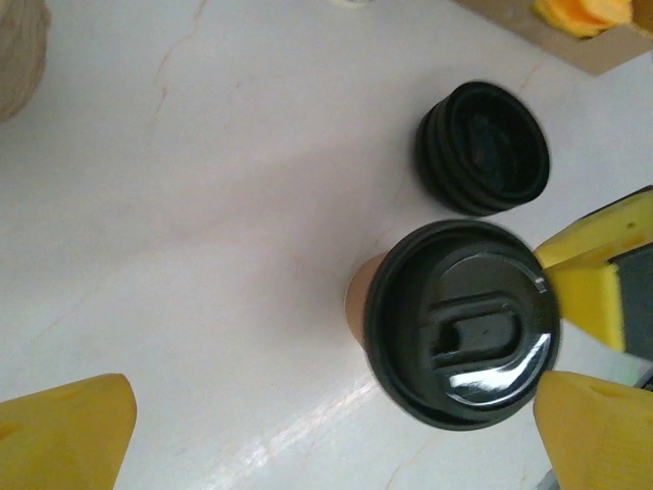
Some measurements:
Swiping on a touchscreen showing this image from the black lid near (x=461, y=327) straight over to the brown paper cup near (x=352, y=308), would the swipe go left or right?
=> left
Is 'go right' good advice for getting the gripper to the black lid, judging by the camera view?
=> yes
